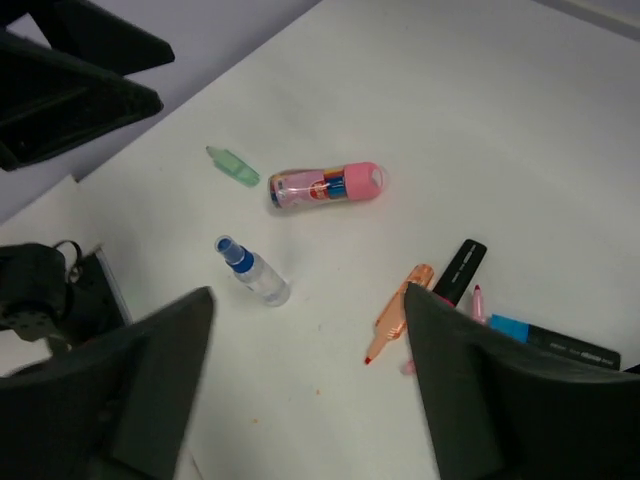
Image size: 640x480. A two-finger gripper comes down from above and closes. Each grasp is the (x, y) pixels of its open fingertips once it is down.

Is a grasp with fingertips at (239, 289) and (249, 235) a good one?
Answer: Yes

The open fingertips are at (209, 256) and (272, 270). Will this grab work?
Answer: Yes

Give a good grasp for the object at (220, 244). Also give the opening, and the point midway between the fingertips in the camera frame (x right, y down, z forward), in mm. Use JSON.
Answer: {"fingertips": [[238, 285], [245, 238]], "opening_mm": 47, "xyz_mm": [-74, 17, 368]}

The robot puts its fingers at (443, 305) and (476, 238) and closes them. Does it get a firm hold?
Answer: Yes

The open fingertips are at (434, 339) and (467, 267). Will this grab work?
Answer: No

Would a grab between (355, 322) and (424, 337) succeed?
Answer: Yes

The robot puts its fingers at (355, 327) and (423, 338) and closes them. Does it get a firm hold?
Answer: Yes

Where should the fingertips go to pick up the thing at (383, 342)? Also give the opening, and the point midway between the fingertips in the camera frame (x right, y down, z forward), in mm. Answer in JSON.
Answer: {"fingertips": [[364, 314], [418, 337]], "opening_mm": 59, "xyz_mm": [69, 83, 397]}

